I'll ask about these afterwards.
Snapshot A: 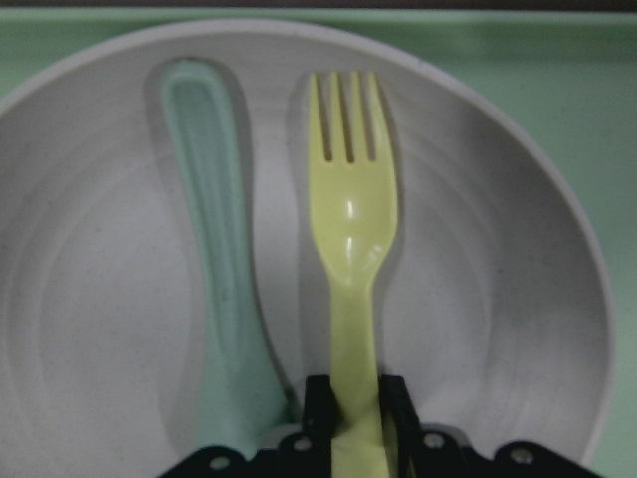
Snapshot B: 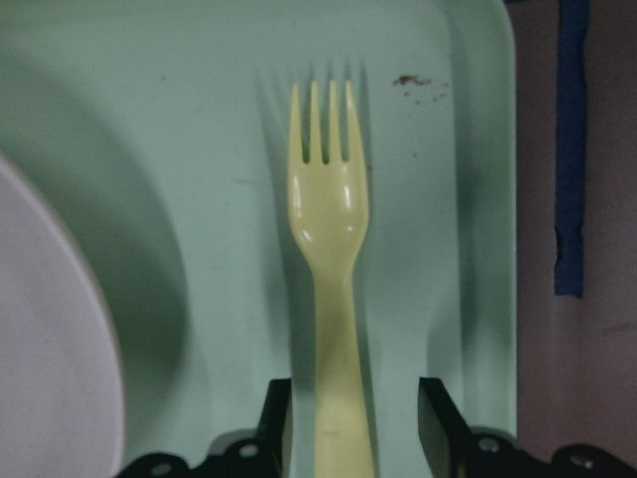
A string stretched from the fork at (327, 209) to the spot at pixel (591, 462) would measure 9.6 cm.
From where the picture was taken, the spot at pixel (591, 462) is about 10.1 cm away.
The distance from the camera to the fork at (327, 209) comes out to 15.0 cm.
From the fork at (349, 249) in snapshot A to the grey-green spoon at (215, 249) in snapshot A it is 3.9 cm.
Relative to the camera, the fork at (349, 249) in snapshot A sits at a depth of 13.4 cm.
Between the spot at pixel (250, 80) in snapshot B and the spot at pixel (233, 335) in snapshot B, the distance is 8.6 cm.
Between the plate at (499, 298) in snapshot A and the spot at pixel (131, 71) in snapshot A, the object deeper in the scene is the plate at (499, 298) in snapshot A.
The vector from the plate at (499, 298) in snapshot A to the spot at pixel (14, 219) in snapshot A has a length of 14.5 cm.
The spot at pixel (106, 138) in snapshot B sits 14.5 cm from the camera.
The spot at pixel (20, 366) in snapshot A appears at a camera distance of 14.4 cm.
